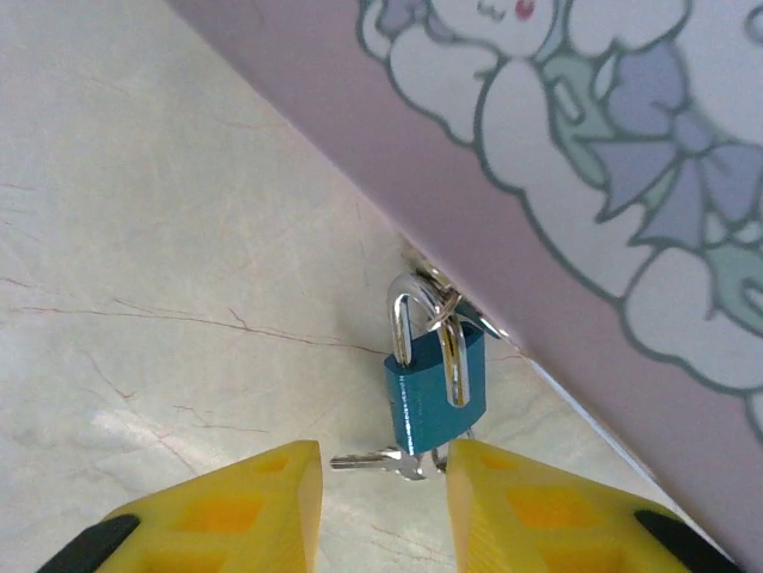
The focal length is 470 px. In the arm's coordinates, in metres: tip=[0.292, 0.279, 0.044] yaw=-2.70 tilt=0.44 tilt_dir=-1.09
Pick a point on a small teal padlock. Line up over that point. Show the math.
Small teal padlock: pixel (435, 370)
Where the gripper would land: (384, 426)
Gap right in the picture ≈ 0.013 m
Gap up in the picture ≈ 0.015 m
Picture right, in the arm's axes = (cos(yaw), sin(yaw)) = (cos(-2.70), sin(-2.70)) = (-0.904, -0.427)
Picture up, in the arm's axes = (-sin(yaw), cos(yaw)) = (0.427, -0.904)
Move = gap right * picture right + gap up * picture up = 0.013 * (-0.904, -0.427) + 0.015 * (0.427, -0.904) = (-0.005, -0.019) m
Goal = tip + move = (0.292, 0.279) + (-0.005, -0.019) = (0.287, 0.260) m
Length of the move = sqrt((-0.005)^2 + (-0.019)^2) = 0.01965 m
Lined up before moving (within 0.02 m)? 0.01965 < 0.02, so yes
